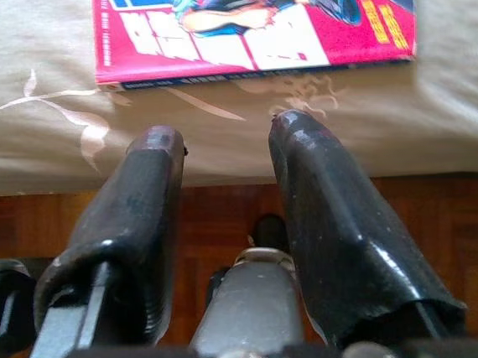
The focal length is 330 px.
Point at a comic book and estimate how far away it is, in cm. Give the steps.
Pixel: (168, 29)
Edges: (95, 33), (415, 33)
Size in pixels = 415 - 95 = 320 px
Physical size ≈ 21.9 cm
Depth = focal length * physical size / size in pixels = 330 * 21.9 / 320 = 22.6 cm
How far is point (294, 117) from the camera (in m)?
0.09
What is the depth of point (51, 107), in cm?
26.1
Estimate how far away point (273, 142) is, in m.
0.10
